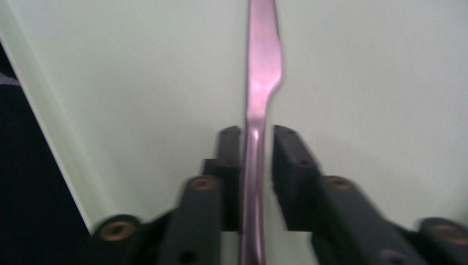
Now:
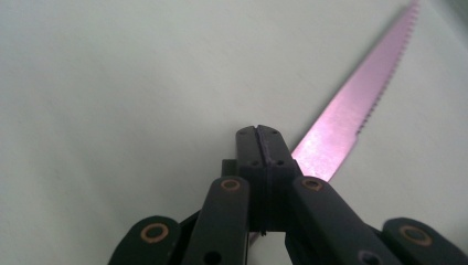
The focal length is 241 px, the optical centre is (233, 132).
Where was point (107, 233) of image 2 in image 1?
hidden
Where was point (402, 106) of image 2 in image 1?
[444, 55]
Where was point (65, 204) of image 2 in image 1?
[172, 162]
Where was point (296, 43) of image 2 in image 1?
[341, 20]
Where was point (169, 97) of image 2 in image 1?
[244, 74]
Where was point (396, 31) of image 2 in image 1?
out of view
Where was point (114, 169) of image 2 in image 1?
[207, 132]
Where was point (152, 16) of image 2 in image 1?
[224, 18]
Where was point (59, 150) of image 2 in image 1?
[164, 123]
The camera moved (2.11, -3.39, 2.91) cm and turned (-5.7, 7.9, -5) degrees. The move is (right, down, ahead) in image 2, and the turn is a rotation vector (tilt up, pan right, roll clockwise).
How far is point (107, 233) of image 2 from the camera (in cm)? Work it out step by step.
Same point in image 1: hidden, so can't triangulate
Estimated depth ≈ 11.0 cm
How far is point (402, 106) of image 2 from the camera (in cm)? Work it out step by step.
Same point in image 1: (444, 55)
Lens distortion: small
Without the rotation = (444, 55) rotated by (5.7, -7.9, 5) degrees = (403, 54)
Shift in y = 54 - 106 = -52 px
Pixels from centre = 54 - 132 = -78 px
Depth = (focal length * move down - pixels from centre * move ahead) / shift = (241 * (-3.39) - (-78) * 2.91) / (-52) = (-816.99 - (-226.98)) / (-52) = -590.01 / (-52) = 11.3 cm
